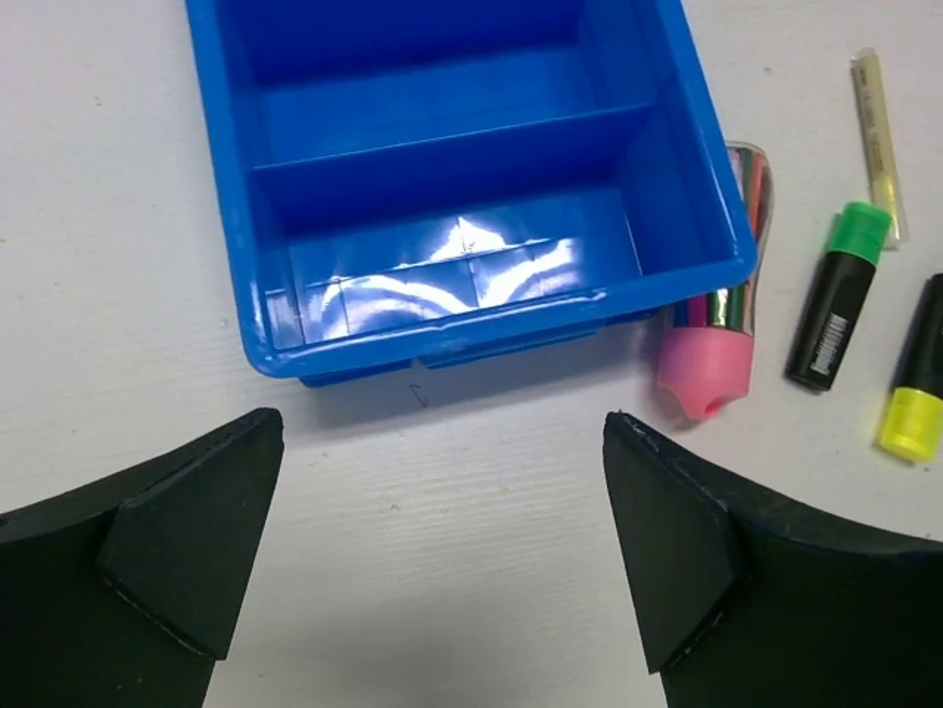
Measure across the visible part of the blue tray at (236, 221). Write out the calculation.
Real size ≈ 20.0 cm
Opposite edges: (219, 199), (716, 117)
Size in the image = √((716 − 219)² + (199 − 117)²) = 504 px
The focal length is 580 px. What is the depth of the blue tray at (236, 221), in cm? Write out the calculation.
Depth = focal length × real size / size in the image = 580 × 20.0 / 504 = 23.0 cm
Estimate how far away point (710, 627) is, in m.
0.084
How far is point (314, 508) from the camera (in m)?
0.279
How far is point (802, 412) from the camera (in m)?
0.307
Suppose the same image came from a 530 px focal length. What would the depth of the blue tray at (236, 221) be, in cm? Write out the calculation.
Depth = focal length × real size / size in the image = 530 × 20.0 / 504 = 21.0 cm
